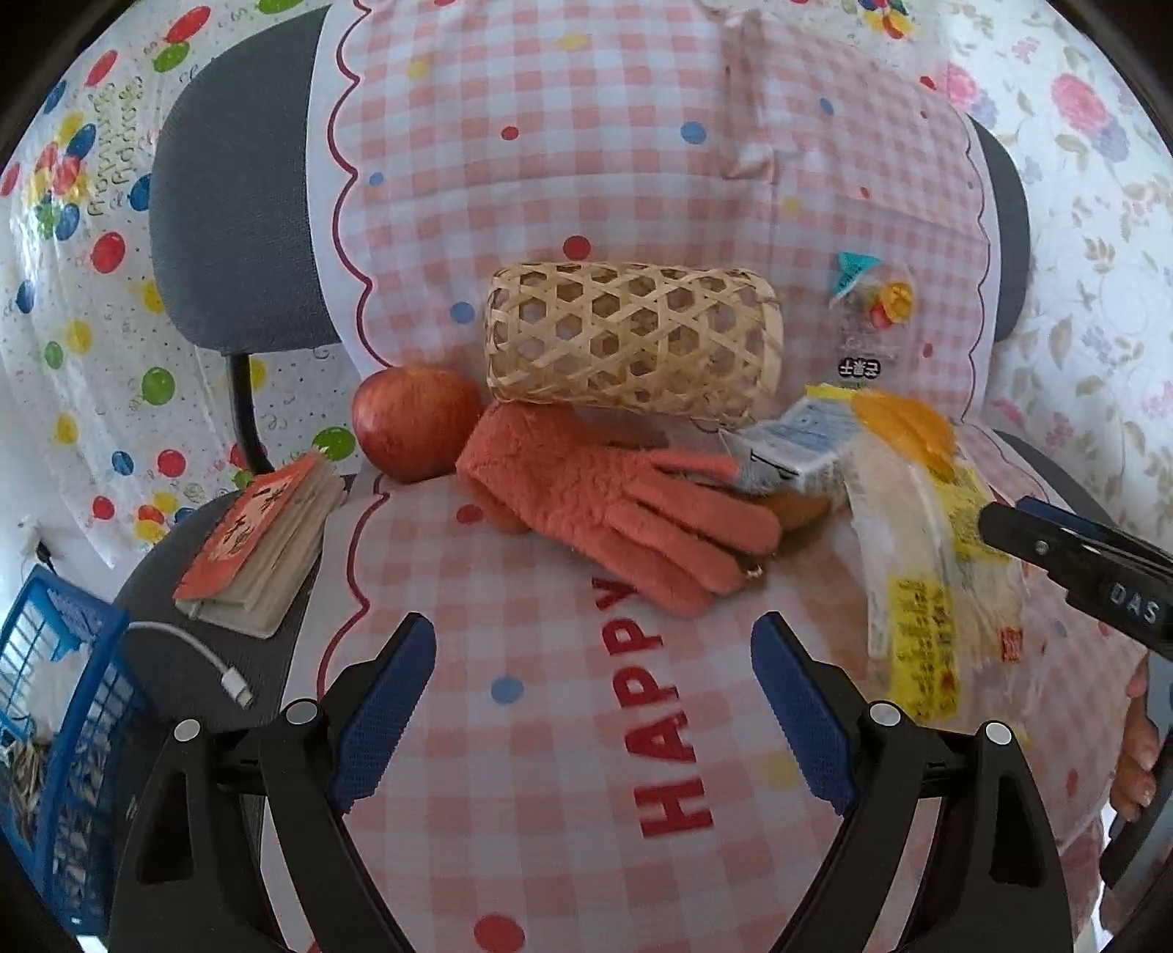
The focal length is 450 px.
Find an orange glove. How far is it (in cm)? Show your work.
Location: (609, 506)
Edges: (477, 425), (735, 552)
Apparent span = sqrt((735 - 477)^2 + (552 - 425)^2) = 288 px
Actual span ≈ 12.7 cm
Distance from the camera = focal length * actual span / apparent span = 450 * 12.7 / 288 = 19.8 cm
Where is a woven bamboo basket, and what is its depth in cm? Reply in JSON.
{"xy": [631, 341], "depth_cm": 18.7}
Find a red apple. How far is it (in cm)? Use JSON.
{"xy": [415, 422], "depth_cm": 23.3}
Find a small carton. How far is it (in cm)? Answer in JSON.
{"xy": [796, 459], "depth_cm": 20.5}
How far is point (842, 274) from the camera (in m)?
0.259
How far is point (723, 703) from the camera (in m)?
0.145
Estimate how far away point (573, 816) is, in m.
0.118
